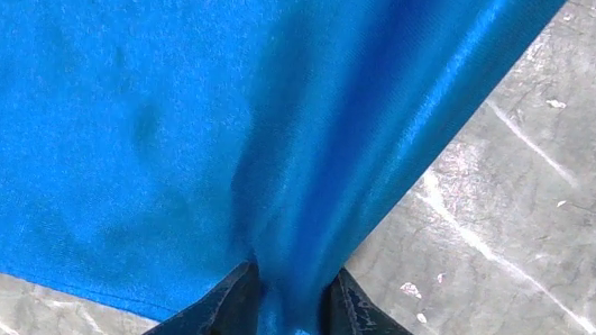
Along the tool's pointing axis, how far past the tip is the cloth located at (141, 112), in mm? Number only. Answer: 19
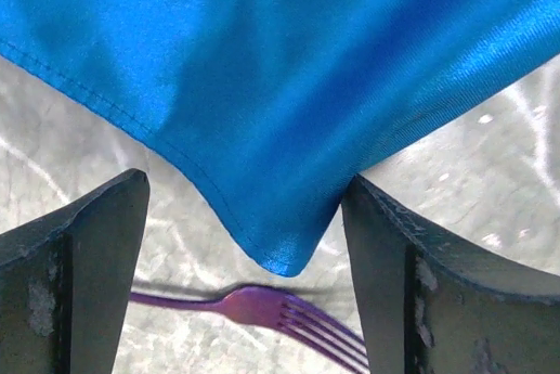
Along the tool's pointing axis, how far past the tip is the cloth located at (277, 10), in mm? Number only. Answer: 22
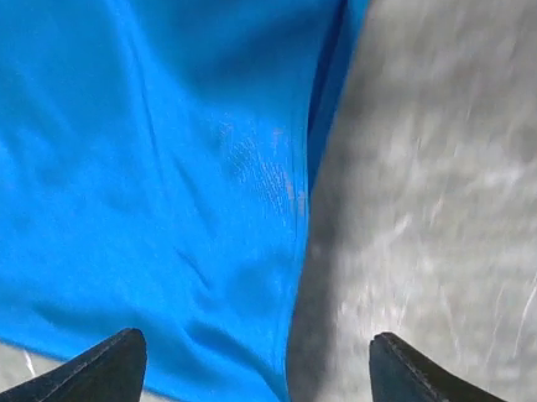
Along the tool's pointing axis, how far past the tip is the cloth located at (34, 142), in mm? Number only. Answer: 162
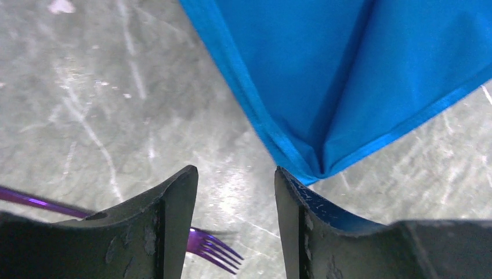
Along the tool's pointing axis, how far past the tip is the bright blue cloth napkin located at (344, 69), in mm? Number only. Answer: 78
